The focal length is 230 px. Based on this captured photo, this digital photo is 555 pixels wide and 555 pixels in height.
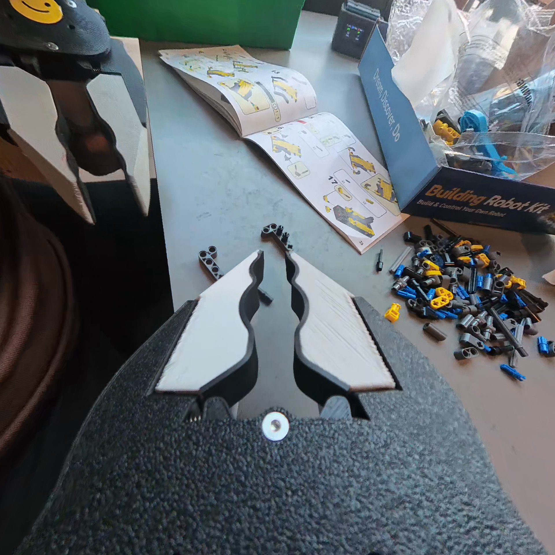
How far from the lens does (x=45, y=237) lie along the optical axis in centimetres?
22.8

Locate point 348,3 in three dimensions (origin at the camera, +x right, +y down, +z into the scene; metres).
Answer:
(0.115, -0.447, 0.379)

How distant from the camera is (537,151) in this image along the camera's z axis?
7.84 inches

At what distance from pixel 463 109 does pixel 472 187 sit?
15.4 cm

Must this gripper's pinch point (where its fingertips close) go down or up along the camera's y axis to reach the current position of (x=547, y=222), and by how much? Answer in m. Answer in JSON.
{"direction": "up", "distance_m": 0.048}

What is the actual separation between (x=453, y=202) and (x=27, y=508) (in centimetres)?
42.1

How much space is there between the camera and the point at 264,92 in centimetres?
26.5

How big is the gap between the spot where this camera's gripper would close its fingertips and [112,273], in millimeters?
252

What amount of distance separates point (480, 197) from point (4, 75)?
14.90 inches

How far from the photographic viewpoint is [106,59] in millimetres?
167

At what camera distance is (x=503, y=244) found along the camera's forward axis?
10.51 inches

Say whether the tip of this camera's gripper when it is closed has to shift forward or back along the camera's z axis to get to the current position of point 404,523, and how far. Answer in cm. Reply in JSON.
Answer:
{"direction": "back", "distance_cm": 11.4}

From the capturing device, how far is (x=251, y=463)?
4.6 centimetres

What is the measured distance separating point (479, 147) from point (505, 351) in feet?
0.76

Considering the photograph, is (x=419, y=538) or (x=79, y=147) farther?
(x=79, y=147)

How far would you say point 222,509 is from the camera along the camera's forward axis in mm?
40

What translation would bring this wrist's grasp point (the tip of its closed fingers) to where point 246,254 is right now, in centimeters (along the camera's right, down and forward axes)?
(-2.5, -0.5, 4.2)

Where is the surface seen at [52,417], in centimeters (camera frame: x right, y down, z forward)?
(-17.4, 10.8, 18.0)

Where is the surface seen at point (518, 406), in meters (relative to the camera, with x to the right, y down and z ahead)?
(0.185, 0.099, 0.179)

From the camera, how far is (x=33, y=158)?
14.0 centimetres

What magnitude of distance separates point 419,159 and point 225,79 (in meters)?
0.23

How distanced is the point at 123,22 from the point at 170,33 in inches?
2.14

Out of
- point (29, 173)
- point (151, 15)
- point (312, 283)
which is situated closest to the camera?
point (312, 283)

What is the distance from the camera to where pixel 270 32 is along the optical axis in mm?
355

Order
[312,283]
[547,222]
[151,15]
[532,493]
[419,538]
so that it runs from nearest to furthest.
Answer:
1. [419,538]
2. [312,283]
3. [532,493]
4. [547,222]
5. [151,15]

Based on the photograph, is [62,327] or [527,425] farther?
[62,327]

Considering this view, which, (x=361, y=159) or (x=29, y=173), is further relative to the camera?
(x=29, y=173)
